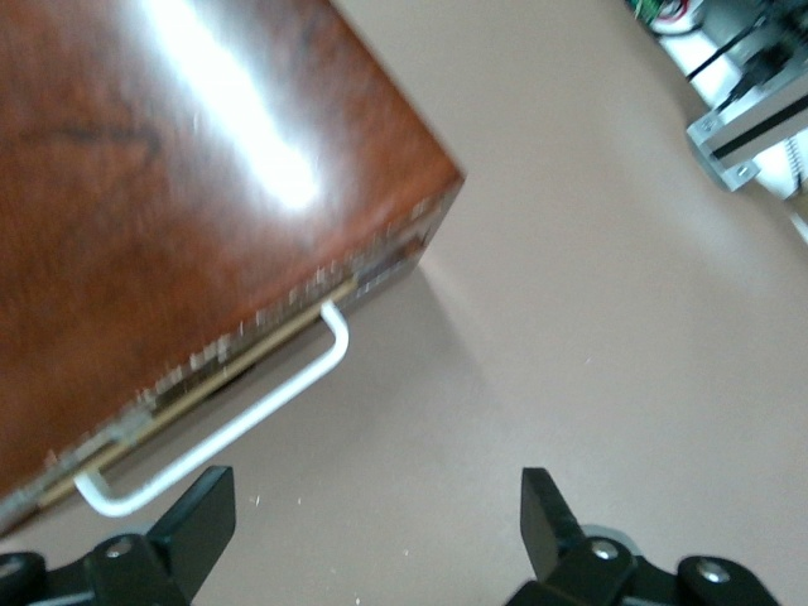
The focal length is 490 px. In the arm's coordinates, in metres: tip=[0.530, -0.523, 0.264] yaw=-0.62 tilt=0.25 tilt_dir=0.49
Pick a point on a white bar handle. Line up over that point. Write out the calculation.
White bar handle: at (227, 428)
Where the gripper would land: (363, 422)
Gap right in the picture ≈ -0.078 m
Gap up in the picture ≈ 0.012 m
Picture right, in the arm's axes = (cos(yaw), sin(yaw)) = (cos(-0.62), sin(-0.62)) = (0.814, -0.581)
Picture up, in the arm's axes = (-sin(yaw), cos(yaw)) = (0.581, 0.814)
Move = gap right × picture right + gap up × picture up = -0.078 × (0.814, -0.581) + 0.012 × (0.581, 0.814) = (-0.057, 0.055) m
New position = tip + move = (0.530, -0.523) + (-0.057, 0.055) = (0.473, -0.468) m
Length of the move = √((-0.057)² + 0.055²) = 0.079 m
Lined up already (within 0.02 m)? 0.079 ≥ 0.02, so no
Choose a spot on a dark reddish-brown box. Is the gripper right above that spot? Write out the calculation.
Dark reddish-brown box: at (163, 190)
Where the gripper would land: (363, 422)
Gap right in the picture ≈ -0.095 m
Gap up in the picture ≈ 0.128 m
Picture right, in the arm's axes = (cos(yaw), sin(yaw)) = (cos(-0.62), sin(-0.62)) = (0.814, -0.581)
Picture up, in the arm's axes = (-sin(yaw), cos(yaw)) = (0.581, 0.814)
Move = gap right × picture right + gap up × picture up = -0.095 × (0.814, -0.581) + 0.128 × (0.581, 0.814) = (-0.003, 0.159) m
New position = tip + move = (0.530, -0.523) + (-0.003, 0.159) = (0.527, -0.364) m
Length of the move = √((-0.003)² + 0.159²) = 0.159 m
Lined up (within 0.02 m)? 0.159 ≥ 0.02, so no
